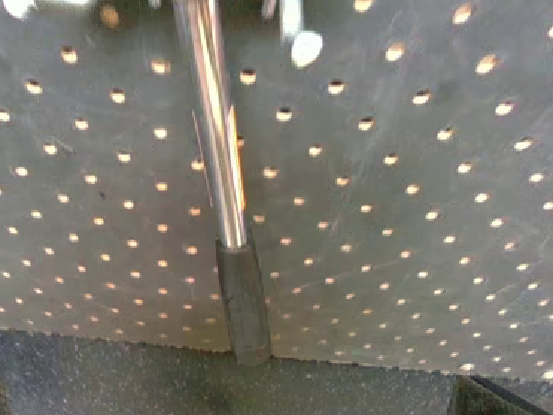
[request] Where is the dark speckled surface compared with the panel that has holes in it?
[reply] The dark speckled surface is just below the panel, along the bottom of the photo.
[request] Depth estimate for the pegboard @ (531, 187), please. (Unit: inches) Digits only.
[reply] 7.1
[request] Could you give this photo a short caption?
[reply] A shiny metal tool with a dark grip in front of a grey board full of holes.
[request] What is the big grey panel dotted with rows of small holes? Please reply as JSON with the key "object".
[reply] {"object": "pegboard"}
